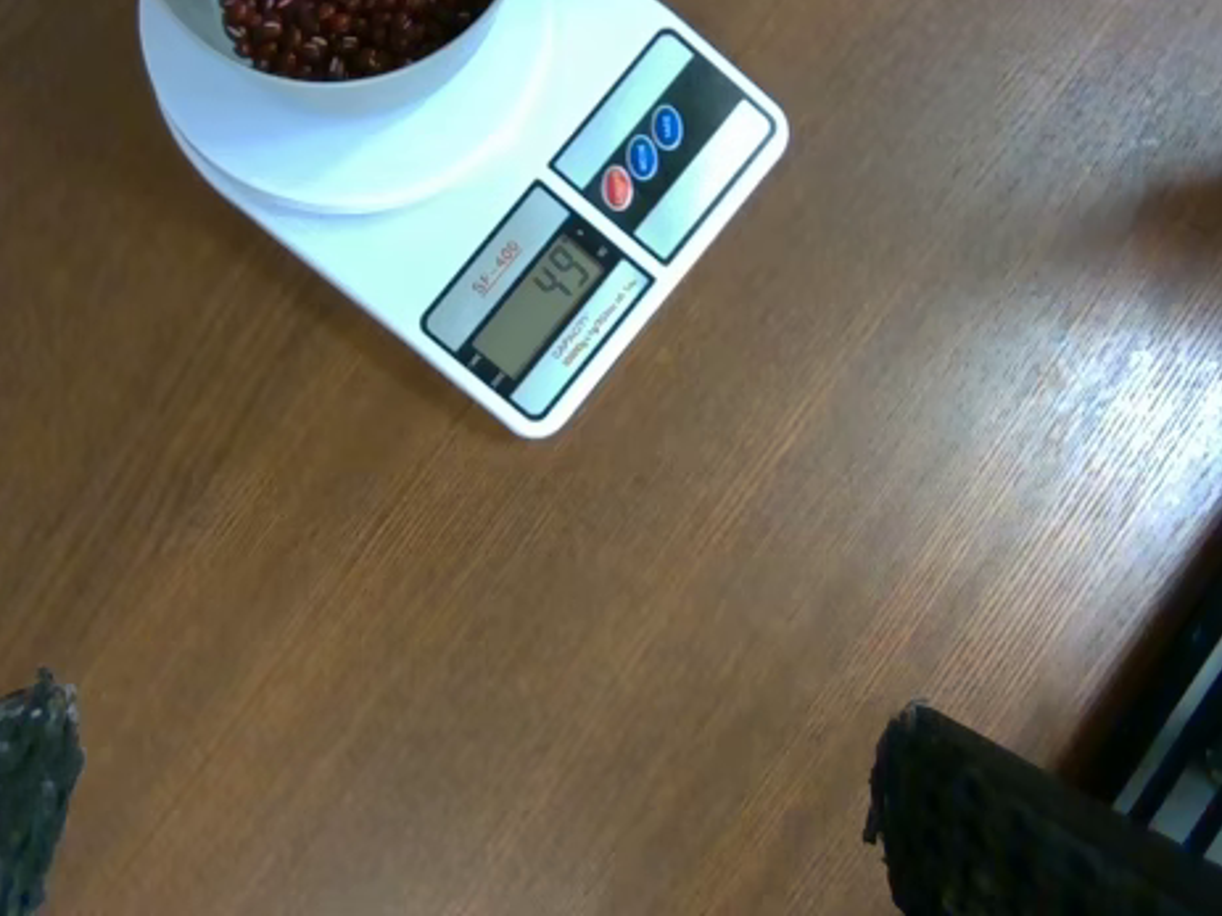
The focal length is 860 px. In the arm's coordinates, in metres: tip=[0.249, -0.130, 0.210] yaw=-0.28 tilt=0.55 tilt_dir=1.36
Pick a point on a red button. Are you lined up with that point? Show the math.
Red button: pixel (621, 188)
Spot straight below the gripper: (512, 592)
Gap right in the picture ≈ 0.038 m
Gap up in the picture ≈ 0.145 m
Picture right, in the arm's axes = (cos(yaw), sin(yaw)) = (cos(-0.28), sin(-0.28)) = (0.961, -0.276)
Picture up, in the arm's axes = (-sin(yaw), cos(yaw)) = (0.276, 0.961)
Move = gap right × picture right + gap up × picture up = 0.038 × (0.961, -0.276) + 0.145 × (0.276, 0.961) = (0.077, 0.129) m
Goal = tip + move = (0.249, -0.130) + (0.077, 0.129) = (0.326, -0.001) m
Length of the move = √(0.077² + 0.129²) = 0.150 m
Lined up (within 0.02 m)? 0.150 ≥ 0.02, so no
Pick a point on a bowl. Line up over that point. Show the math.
Bowl: pixel (304, 93)
Spot straight below the gripper: (512, 592)
Gap right in the picture ≈ -0.060 m
Gap up in the picture ≈ 0.148 m
Picture right, in the arm's axes = (cos(yaw), sin(yaw)) = (cos(-0.28), sin(-0.28)) = (0.961, -0.276)
Picture up, in the arm's axes = (-sin(yaw), cos(yaw)) = (0.276, 0.961)
Move = gap right × picture right + gap up × picture up = -0.060 × (0.961, -0.276) + 0.148 × (0.276, 0.961) = (-0.017, 0.159) m
Goal = tip + move = (0.249, -0.130) + (-0.017, 0.159) = (0.232, 0.029) m
Length of the move = √((-0.017)² + 0.159²) = 0.160 m
Lined up to begin with (within 0.02 m)? 0.160 ≥ 0.02, so no
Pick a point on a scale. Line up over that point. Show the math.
Scale: pixel (508, 207)
Spot straight below the gripper: (512, 592)
Gap right in the picture ≈ -0.002 m
Gap up in the picture ≈ 0.137 m
Picture right, in the arm's axes = (cos(yaw), sin(yaw)) = (cos(-0.28), sin(-0.28)) = (0.961, -0.276)
Picture up, in the arm's axes = (-sin(yaw), cos(yaw)) = (0.276, 0.961)
Move = gap right × picture right + gap up × picture up = -0.002 × (0.961, -0.276) + 0.137 × (0.276, 0.961) = (0.036, 0.132) m
Goal = tip + move = (0.249, -0.130) + (0.036, 0.132) = (0.285, 0.002) m
Length of the move = √(0.036² + 0.132²) = 0.137 m
Lined up to begin with (within 0.02 m)? 0.137 ≥ 0.02, so no
